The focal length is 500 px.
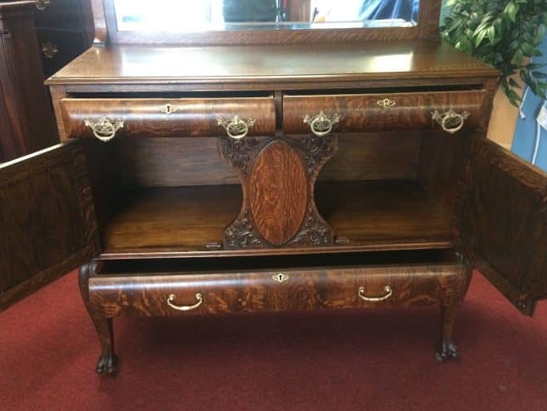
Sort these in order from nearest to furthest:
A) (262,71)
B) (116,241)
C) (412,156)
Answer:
(262,71), (116,241), (412,156)

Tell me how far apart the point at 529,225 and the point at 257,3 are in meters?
0.87

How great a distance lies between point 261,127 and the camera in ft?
3.35

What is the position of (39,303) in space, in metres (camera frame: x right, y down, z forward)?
(-0.76, 0.32, 1.63)

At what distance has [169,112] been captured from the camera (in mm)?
994

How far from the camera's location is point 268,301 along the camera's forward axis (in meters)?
1.22

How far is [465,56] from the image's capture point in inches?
45.9

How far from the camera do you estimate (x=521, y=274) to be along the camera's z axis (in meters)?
0.99

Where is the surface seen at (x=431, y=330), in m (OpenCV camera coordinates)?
(0.48, 0.38, 1.50)

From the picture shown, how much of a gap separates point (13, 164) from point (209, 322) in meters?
0.81

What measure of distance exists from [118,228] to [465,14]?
127 cm

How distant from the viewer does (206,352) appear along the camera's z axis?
1.43 m

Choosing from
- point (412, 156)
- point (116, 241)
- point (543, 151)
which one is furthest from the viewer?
point (543, 151)

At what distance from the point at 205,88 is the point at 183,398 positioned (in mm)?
787

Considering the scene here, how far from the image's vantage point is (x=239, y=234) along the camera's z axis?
1.19m

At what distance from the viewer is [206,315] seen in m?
1.58

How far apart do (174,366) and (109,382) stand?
173mm

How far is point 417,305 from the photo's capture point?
1241mm

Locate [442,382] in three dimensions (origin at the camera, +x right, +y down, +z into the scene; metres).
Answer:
(0.45, 0.47, 1.31)

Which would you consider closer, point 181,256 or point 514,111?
point 181,256

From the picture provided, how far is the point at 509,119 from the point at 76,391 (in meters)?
2.04

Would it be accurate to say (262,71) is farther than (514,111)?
No
